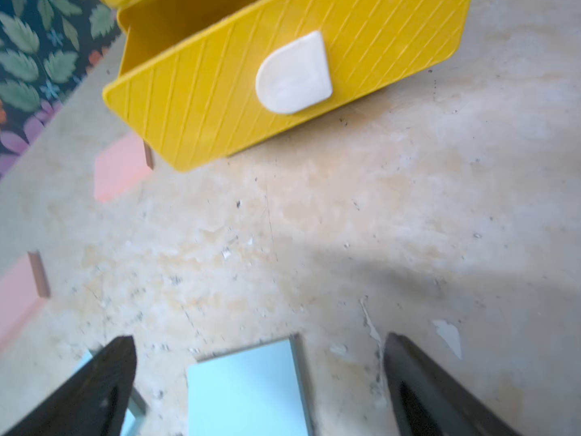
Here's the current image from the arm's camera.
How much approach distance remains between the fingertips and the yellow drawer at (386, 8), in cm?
Roughly 8.7 centimeters ahead of the tips.
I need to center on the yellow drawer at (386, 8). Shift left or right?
From what I can see, right.
